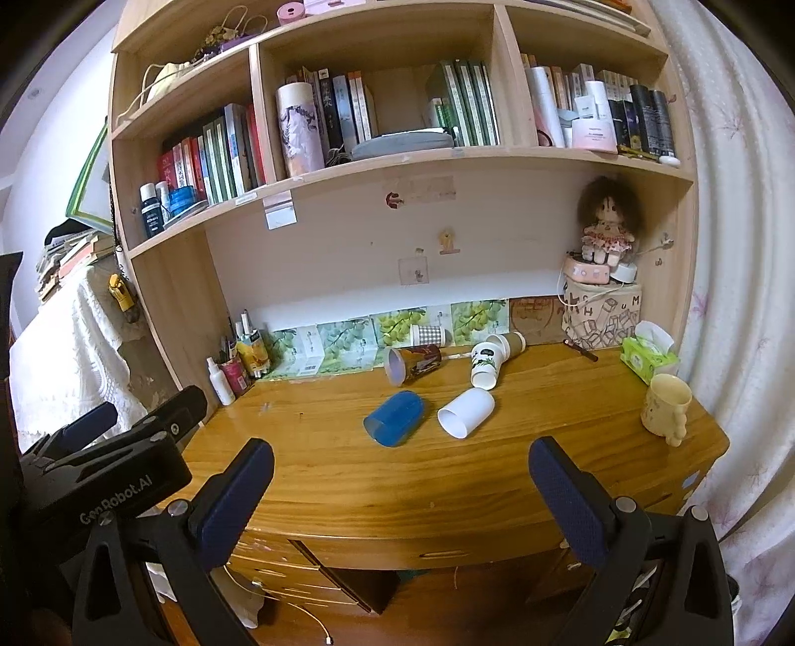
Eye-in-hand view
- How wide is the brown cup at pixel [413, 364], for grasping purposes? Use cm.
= 7.4
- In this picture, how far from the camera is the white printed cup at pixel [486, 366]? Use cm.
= 60.1
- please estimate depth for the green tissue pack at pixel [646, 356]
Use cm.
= 50.1
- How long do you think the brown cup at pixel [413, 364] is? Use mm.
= 128
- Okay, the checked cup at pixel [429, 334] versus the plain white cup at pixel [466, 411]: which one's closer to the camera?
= plain white cup
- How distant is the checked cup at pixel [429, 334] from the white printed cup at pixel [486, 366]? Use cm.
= 25.7
